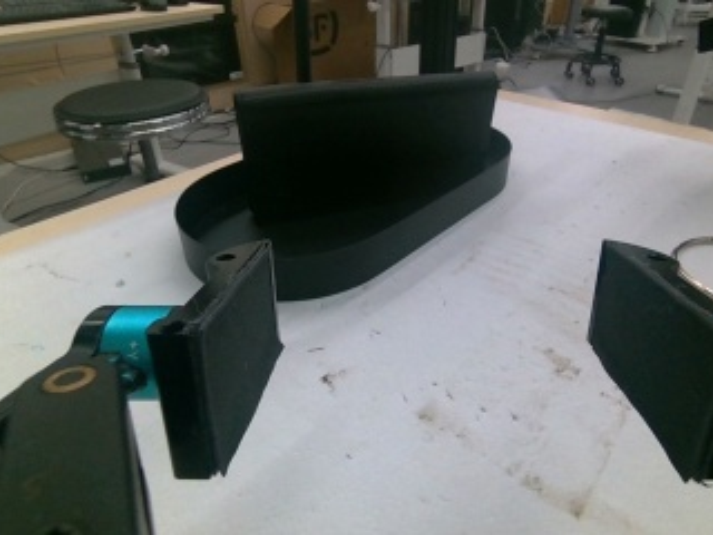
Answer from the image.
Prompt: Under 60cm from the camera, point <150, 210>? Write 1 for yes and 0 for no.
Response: 1

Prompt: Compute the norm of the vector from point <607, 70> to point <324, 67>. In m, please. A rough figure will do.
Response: Best guess: 2.11m.

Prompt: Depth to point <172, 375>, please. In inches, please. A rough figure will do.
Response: 3in from the camera.

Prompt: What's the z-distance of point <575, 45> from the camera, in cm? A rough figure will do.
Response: The depth is 341cm.

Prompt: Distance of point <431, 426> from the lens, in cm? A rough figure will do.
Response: It's roughly 21cm from the lens.

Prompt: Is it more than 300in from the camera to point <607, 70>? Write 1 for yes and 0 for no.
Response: 0

